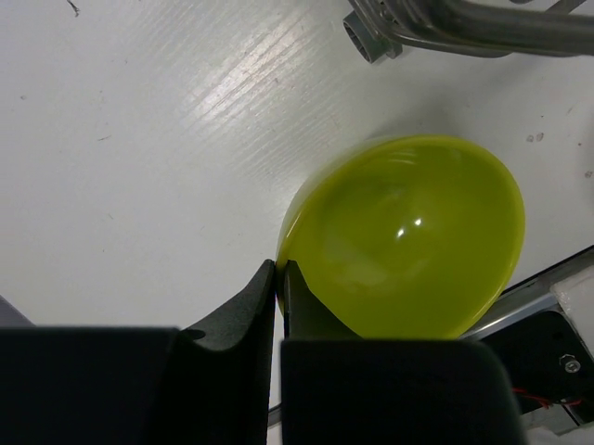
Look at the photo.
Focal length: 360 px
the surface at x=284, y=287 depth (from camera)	110 millimetres
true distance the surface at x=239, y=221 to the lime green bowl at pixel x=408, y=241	114 millimetres
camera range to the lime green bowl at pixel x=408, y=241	195 millimetres
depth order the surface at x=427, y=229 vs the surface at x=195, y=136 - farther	The surface at x=195, y=136
